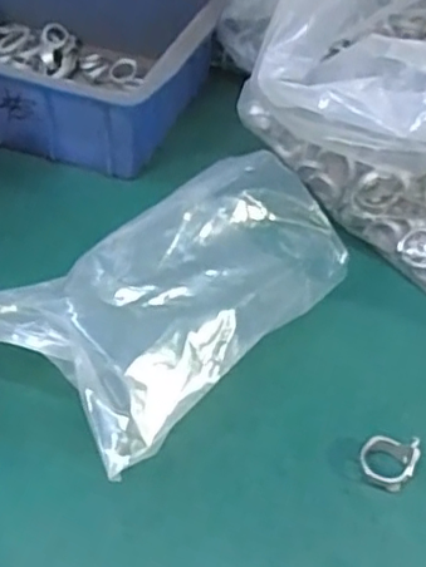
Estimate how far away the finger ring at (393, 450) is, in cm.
36.3
